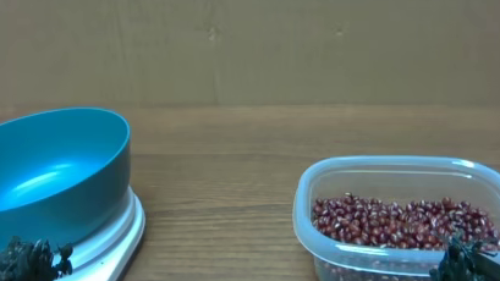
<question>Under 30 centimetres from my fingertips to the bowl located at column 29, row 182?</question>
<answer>No</answer>
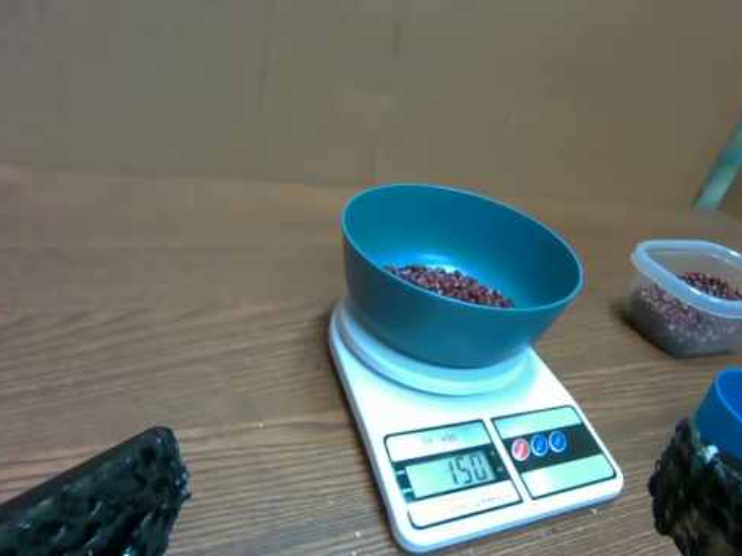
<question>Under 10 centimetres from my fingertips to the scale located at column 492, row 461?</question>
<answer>No</answer>
